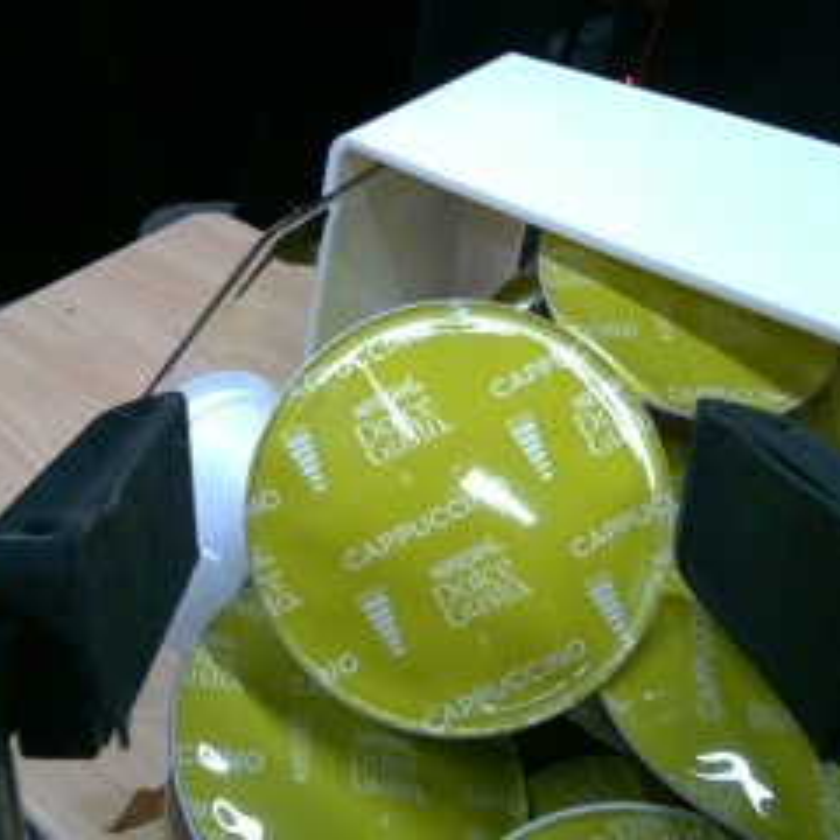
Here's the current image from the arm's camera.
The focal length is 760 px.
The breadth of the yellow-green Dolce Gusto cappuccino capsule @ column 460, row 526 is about 1.9 in.
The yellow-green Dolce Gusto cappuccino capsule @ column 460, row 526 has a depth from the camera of 3.6 in.
